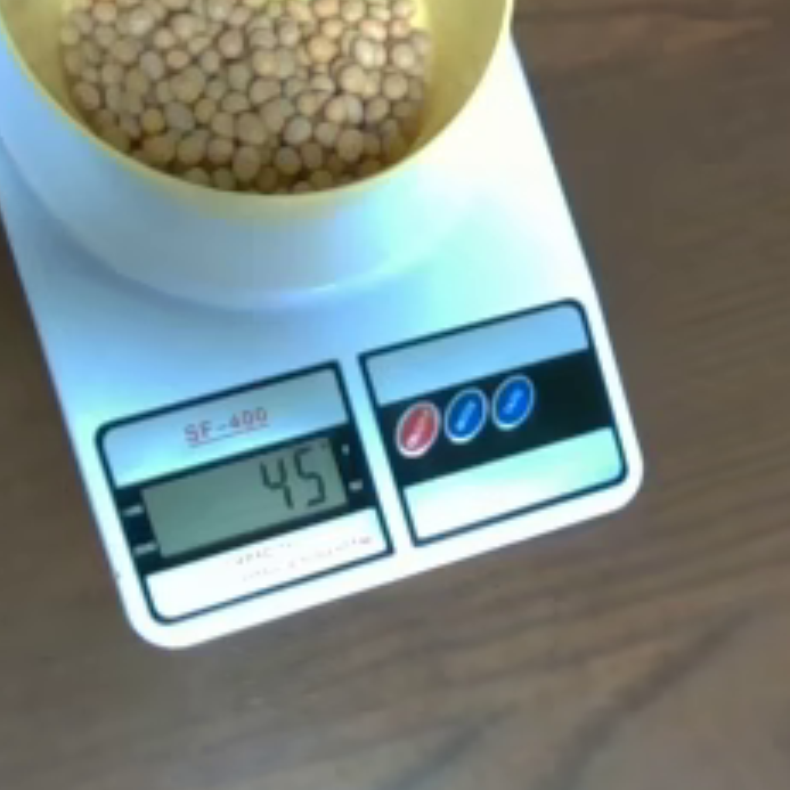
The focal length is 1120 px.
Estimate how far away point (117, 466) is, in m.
0.292
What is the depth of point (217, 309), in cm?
29.8
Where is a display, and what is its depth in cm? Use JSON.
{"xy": [282, 487], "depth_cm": 30.5}
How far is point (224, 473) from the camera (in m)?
0.300
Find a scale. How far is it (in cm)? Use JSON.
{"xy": [333, 439], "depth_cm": 30.6}
